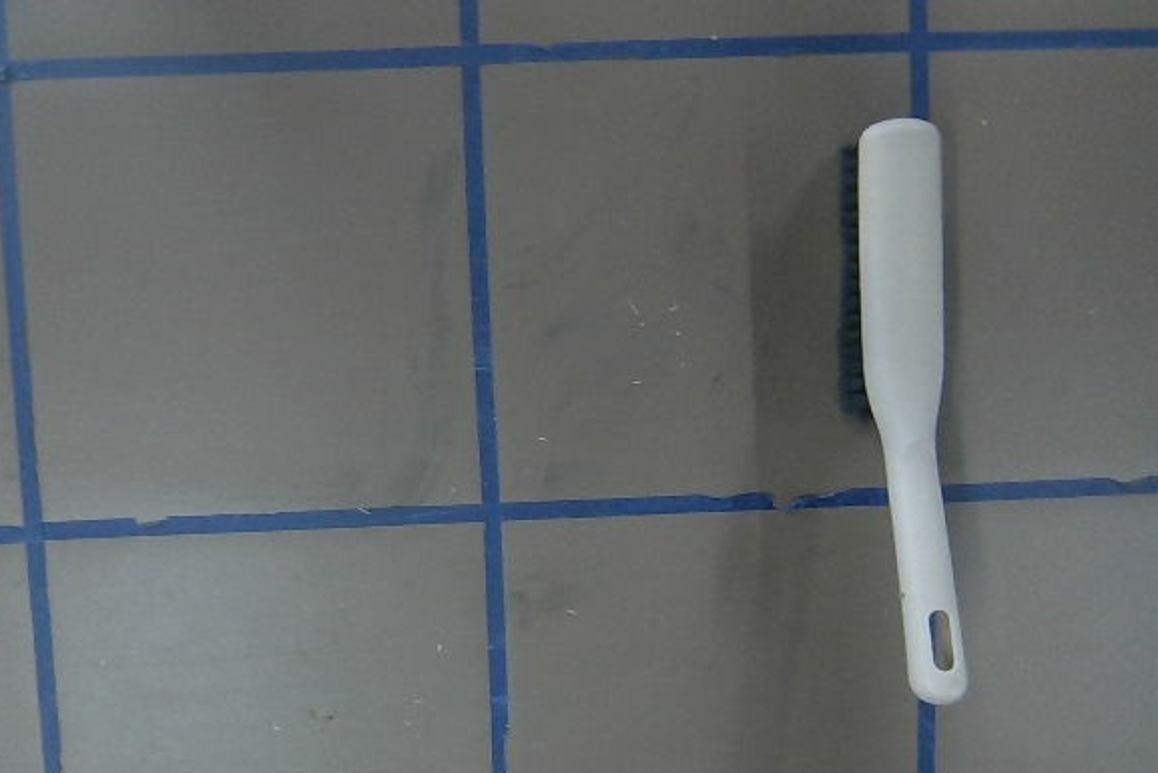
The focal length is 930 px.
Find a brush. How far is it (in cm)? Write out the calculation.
Location: (892, 221)
Edge pixels: (883, 122), (912, 689)
Span in the image = sqrt((912 - 883)**2 + (689 - 122)**2) = 568 px
Actual span ~ 26.6 cm
Depth = focal length * actual span / span in the image = 930 * 26.6 / 568 = 43.6 cm
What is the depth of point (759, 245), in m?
0.492
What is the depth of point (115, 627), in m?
0.500
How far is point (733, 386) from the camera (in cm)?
49.8
